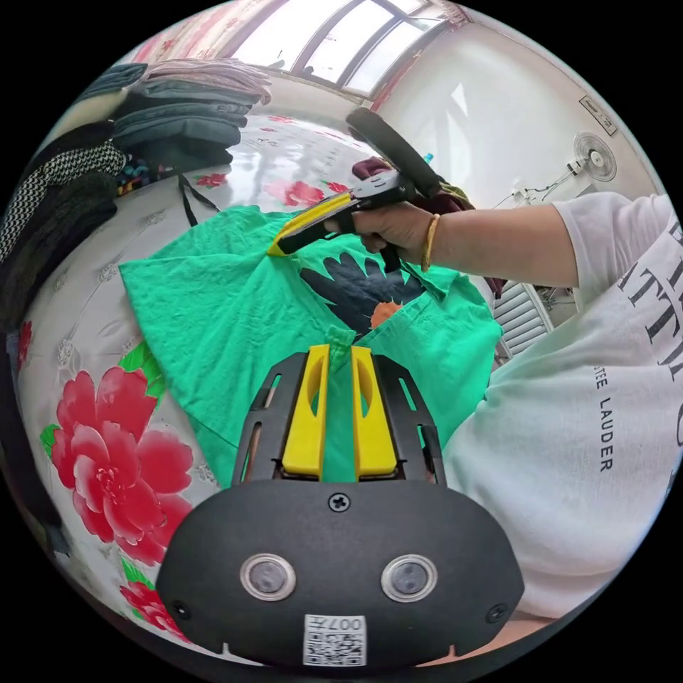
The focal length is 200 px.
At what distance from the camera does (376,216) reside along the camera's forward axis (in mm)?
163

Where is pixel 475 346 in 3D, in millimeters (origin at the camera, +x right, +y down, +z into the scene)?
(236, 0, 312)

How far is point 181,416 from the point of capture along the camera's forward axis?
0.124 meters

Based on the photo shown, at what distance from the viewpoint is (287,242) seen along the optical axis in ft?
0.617

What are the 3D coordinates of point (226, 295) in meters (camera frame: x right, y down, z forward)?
(-0.115, -0.050, 0.173)

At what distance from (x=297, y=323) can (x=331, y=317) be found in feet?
0.147

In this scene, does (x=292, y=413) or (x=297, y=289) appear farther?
(x=297, y=289)

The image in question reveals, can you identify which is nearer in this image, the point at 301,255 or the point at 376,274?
the point at 301,255

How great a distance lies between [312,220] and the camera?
0.180m

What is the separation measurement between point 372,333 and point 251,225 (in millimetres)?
217

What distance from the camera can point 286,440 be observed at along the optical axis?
0.069 metres

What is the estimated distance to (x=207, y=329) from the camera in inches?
5.95

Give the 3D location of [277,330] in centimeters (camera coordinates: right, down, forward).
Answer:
(-6.2, -1.5, 18.2)

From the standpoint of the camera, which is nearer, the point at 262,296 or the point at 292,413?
the point at 292,413

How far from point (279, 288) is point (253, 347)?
73 millimetres

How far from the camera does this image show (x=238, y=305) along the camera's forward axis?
0.169 m

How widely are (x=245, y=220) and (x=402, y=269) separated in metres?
0.263

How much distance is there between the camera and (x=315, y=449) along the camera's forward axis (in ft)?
0.214

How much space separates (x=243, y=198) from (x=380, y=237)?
257mm

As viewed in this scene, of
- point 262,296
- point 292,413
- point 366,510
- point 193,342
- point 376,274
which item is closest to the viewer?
point 366,510

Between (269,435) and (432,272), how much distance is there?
1.320ft

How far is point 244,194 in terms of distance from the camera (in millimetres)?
263

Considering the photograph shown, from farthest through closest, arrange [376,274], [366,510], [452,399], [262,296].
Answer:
[376,274] → [452,399] → [262,296] → [366,510]
